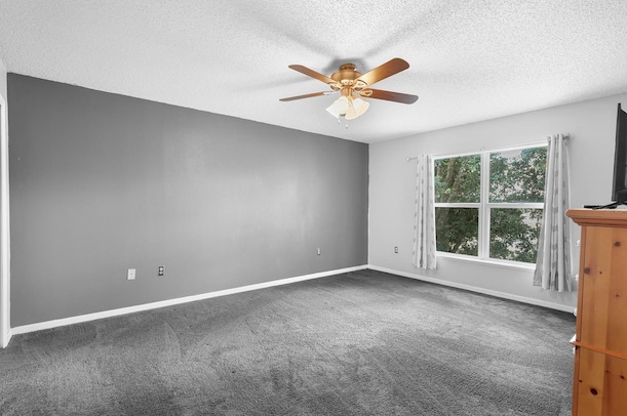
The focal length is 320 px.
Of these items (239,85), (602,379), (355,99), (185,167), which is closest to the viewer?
(602,379)

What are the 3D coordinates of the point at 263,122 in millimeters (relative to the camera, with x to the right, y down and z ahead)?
(-724, -1232, 4564)

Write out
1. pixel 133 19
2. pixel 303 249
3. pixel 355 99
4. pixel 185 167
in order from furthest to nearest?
1. pixel 303 249
2. pixel 185 167
3. pixel 355 99
4. pixel 133 19

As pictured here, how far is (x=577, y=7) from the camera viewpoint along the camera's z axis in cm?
187

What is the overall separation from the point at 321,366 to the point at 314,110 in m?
2.88

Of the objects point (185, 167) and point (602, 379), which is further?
point (185, 167)

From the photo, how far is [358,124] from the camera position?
455cm

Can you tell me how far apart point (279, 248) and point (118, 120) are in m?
2.60

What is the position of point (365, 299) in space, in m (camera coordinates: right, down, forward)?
(0.66, 1.17, 4.01)

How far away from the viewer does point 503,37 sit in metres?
2.20

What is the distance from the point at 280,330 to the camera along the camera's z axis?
3002 millimetres

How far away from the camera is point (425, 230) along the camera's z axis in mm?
4850

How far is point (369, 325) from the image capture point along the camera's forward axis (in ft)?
10.3

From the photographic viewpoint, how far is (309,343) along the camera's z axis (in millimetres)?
2707

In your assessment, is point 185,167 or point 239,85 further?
point 185,167

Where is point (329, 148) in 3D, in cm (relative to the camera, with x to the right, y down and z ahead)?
(28, -102, 540)

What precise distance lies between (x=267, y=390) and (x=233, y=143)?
10.3 feet

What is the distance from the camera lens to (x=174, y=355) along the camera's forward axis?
2.49 m

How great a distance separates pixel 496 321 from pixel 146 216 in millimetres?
3950

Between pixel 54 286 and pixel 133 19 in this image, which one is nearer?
pixel 133 19

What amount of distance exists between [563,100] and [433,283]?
2840 mm

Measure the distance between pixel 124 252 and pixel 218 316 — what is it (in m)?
1.24

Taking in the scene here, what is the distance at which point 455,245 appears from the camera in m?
4.84
